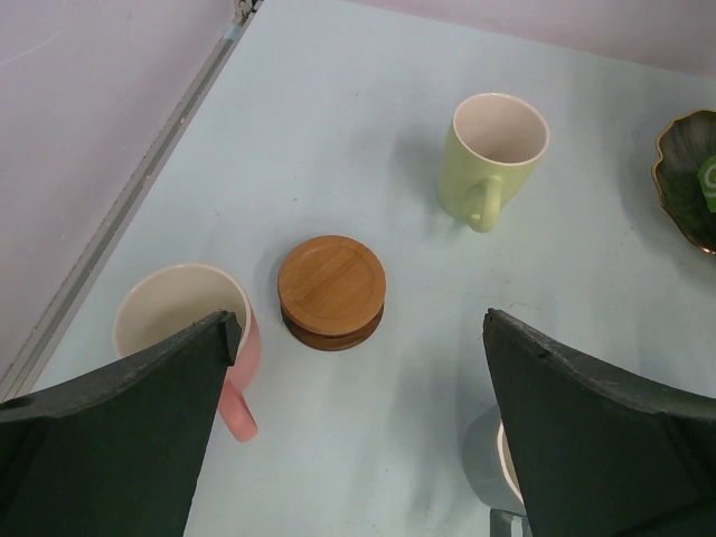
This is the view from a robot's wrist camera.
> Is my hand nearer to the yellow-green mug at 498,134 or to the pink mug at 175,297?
pink mug
